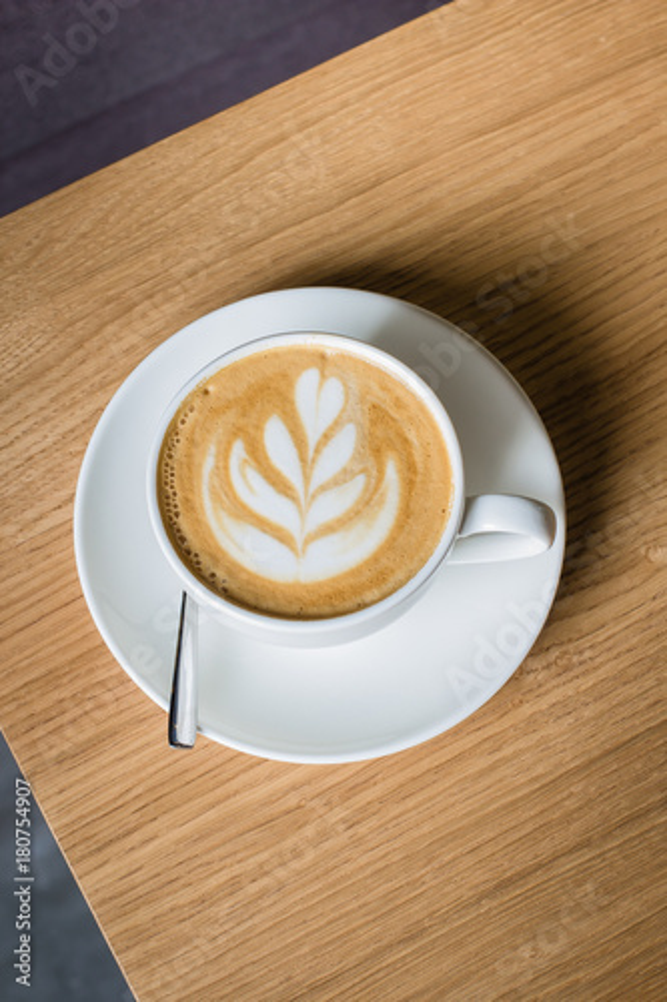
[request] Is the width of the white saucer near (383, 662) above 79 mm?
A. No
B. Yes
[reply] B
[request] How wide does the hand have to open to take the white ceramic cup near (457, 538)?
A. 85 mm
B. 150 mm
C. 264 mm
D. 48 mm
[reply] A
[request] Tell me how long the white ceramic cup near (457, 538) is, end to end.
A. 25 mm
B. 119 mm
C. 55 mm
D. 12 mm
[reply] B
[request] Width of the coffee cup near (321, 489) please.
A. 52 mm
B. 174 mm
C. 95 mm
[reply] C
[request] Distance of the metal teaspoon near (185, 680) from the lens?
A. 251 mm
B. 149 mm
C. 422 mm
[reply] C
